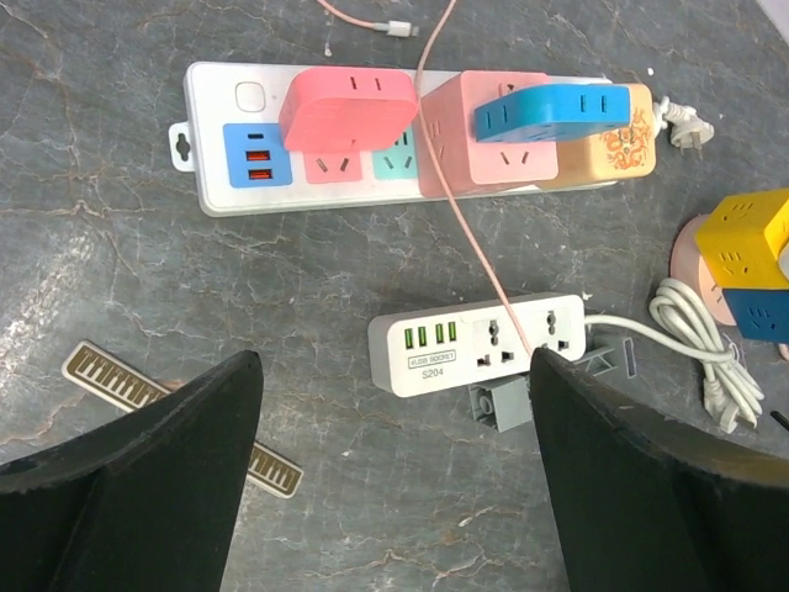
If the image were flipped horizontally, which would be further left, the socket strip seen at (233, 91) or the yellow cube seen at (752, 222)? The yellow cube
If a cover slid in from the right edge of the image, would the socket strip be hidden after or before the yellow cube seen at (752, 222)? After
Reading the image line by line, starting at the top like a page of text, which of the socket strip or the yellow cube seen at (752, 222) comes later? The yellow cube
